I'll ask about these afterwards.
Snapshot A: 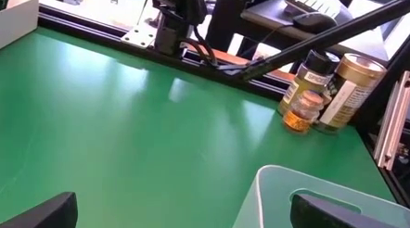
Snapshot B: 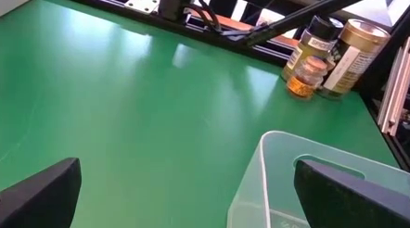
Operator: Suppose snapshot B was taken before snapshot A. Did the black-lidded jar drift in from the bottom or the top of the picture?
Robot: the top
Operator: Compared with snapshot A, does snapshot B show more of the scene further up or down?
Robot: down
